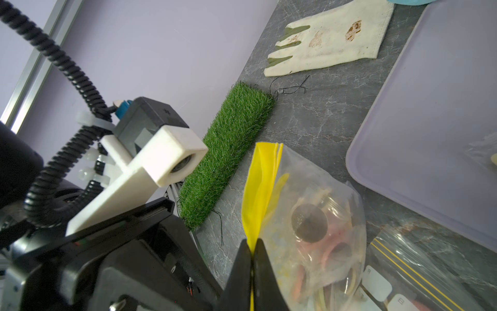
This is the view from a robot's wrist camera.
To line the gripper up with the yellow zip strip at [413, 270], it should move one hundred sixty-one millimetres to the right and eighty-eight millimetres down.
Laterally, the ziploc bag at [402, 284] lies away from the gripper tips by one hundred fifty-two millimetres to the right.
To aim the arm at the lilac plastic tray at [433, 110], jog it two hundred eleven millimetres to the right and thirty-seven millimetres up.
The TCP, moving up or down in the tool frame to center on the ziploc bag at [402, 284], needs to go one hundred millimetres down.
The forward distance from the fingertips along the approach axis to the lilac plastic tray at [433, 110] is one hundred thirty-seven millimetres.
